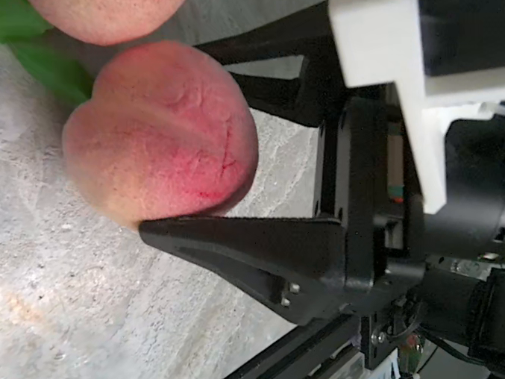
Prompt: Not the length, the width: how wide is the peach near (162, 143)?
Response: About 7.5 cm, judging by the image.

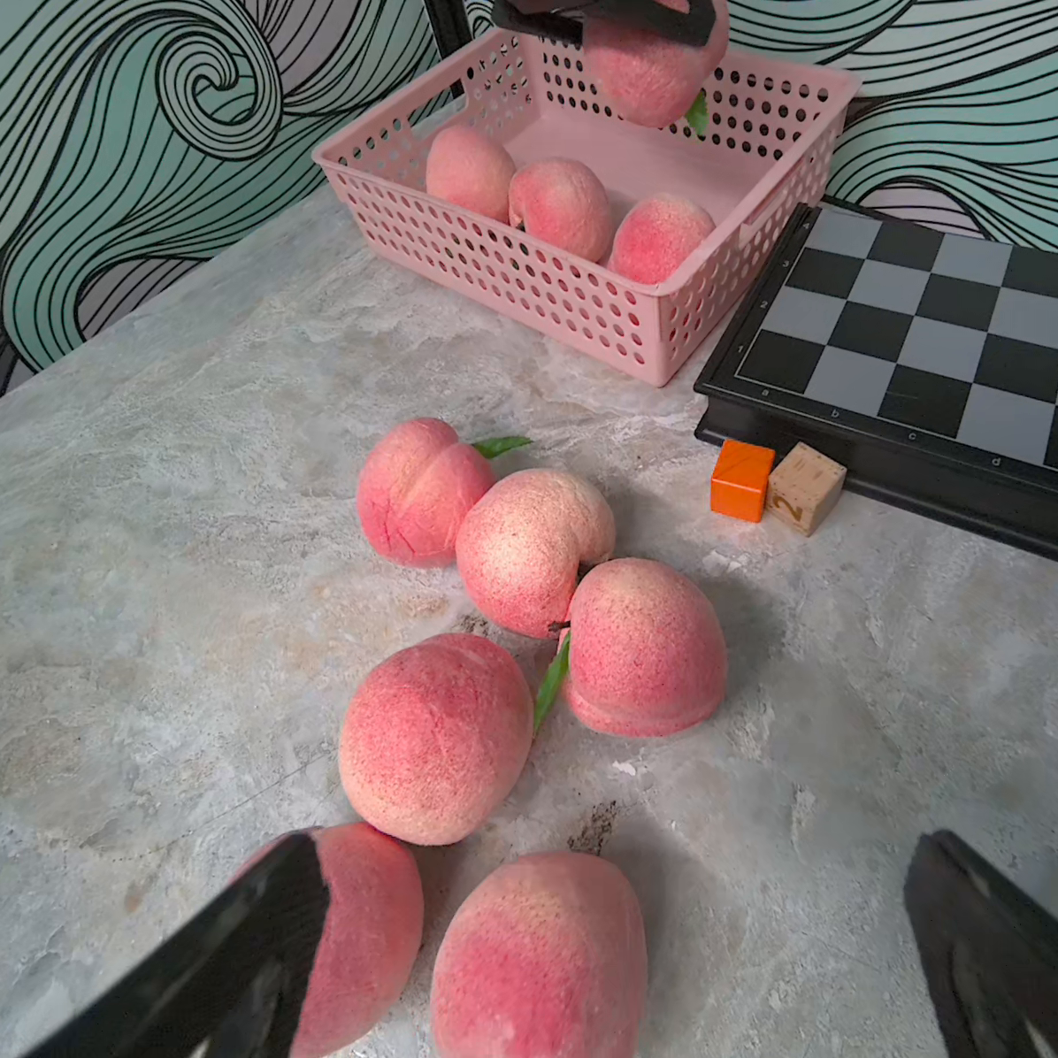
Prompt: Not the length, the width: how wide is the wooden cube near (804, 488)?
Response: About 3.4 cm, judging by the image.

